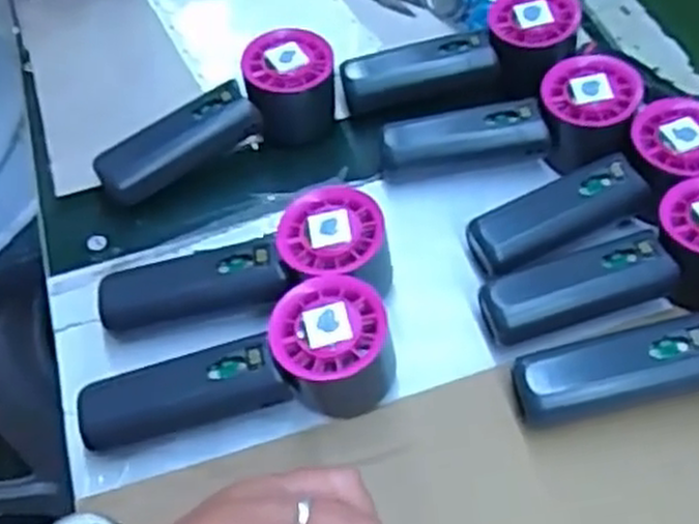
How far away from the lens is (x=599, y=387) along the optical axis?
397 millimetres

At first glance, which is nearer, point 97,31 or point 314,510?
point 314,510

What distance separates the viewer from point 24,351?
0.84 meters

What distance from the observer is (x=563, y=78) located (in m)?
0.49

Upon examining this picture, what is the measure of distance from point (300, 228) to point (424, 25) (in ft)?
0.81

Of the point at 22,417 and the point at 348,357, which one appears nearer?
the point at 348,357

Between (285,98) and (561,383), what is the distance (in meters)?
0.24

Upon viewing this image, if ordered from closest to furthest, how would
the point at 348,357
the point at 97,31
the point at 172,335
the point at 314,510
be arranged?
the point at 314,510 → the point at 348,357 → the point at 172,335 → the point at 97,31

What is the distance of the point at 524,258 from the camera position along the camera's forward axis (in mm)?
456

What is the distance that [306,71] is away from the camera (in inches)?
19.72

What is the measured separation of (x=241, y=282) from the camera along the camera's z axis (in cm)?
43.8

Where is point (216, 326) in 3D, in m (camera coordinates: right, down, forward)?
(-0.072, 0.035, 0.454)

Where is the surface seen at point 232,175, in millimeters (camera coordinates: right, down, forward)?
(-75, -56, 534)

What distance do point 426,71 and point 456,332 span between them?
0.18 meters

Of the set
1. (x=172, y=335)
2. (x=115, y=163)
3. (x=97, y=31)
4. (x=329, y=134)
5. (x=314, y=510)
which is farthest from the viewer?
(x=97, y=31)

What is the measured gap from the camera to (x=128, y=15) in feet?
2.06

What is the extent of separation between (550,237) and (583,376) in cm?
9.0

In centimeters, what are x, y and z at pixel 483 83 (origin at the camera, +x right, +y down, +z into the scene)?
(8.5, -11.4, 52.4)

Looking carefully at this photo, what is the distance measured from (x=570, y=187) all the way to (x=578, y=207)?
15mm

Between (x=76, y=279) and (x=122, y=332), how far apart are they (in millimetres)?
62

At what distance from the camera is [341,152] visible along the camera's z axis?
56.1 centimetres

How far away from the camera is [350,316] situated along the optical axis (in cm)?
39.9

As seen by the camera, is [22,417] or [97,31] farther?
[22,417]
